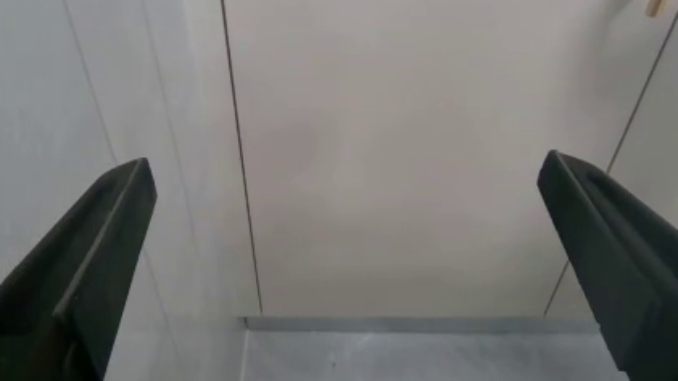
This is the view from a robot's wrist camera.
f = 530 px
In the real scene, point (496, 129) and point (633, 129) are separated by 16 cm, point to point.
Measured from the camera, point (226, 262) sits behind point (208, 42) by 17 cm.
Judging by eye, point (79, 68) is 30 cm from the camera.
From point (632, 132) to point (226, 262) it is 51 cm.
Looking through the camera, point (496, 129) is about 59 cm away.
distance from point (79, 68) to point (208, 42) is roughly 22 cm
